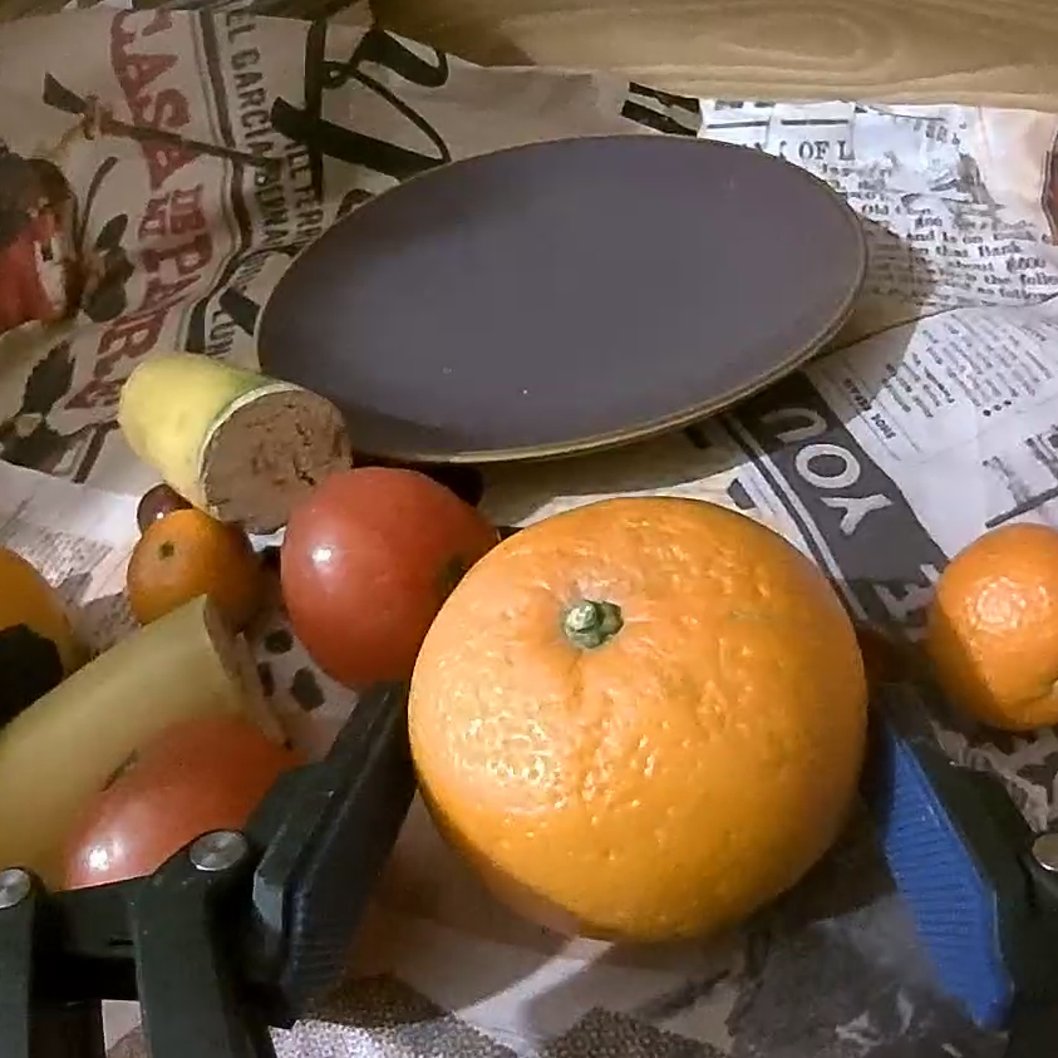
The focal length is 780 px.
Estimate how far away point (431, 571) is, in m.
0.133
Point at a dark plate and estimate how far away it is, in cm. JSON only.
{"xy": [561, 295], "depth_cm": 24.4}
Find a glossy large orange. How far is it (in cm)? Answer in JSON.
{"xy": [638, 697], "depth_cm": 8.6}
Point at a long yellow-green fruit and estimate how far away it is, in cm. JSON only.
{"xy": [240, 442], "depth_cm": 14.4}
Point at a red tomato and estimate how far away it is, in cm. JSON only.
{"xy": [379, 544], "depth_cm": 13.1}
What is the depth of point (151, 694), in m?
0.119
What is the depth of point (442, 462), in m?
0.170
